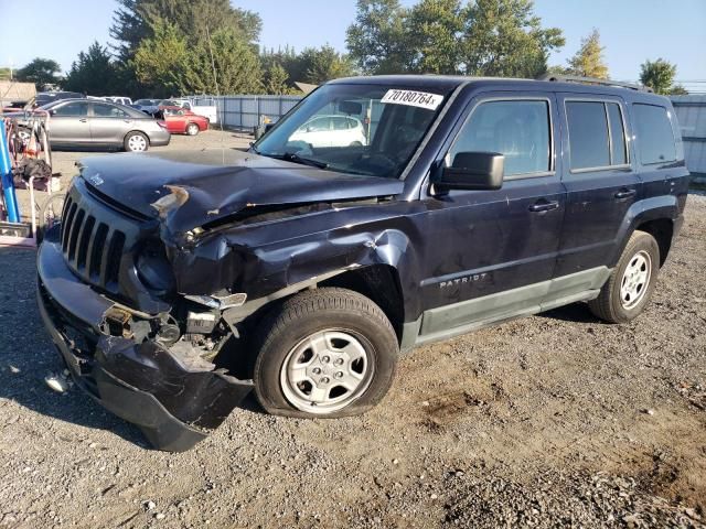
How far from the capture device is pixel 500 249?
3.73 meters

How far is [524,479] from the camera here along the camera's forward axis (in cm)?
293

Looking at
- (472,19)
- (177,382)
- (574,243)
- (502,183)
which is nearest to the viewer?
(177,382)

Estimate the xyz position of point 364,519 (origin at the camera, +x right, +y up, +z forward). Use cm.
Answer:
(5, -116, 259)

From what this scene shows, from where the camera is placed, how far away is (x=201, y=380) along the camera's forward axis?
8.84 ft

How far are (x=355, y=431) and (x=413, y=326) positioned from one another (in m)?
0.71

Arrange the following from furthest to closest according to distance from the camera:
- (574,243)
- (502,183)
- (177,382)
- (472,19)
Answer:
(472,19) > (574,243) > (502,183) > (177,382)

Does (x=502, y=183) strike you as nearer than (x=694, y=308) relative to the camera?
Yes

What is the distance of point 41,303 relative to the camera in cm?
332

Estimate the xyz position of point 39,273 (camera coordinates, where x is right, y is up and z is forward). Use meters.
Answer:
(-1.90, -0.06, 3.46)

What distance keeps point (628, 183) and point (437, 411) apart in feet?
8.11

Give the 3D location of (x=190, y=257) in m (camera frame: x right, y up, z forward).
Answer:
(-0.76, 0.03, 2.66)

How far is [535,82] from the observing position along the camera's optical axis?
4.10m

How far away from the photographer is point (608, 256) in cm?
459

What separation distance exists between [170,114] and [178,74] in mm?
25919

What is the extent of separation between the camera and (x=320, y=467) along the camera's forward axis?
2936 millimetres

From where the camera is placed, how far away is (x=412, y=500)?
8.95 feet

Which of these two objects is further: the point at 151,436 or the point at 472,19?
the point at 472,19

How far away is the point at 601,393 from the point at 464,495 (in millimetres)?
1646

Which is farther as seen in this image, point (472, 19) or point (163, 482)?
point (472, 19)

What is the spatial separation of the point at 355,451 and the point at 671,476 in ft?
5.53

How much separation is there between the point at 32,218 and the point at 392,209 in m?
5.02

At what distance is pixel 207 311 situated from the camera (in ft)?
9.14
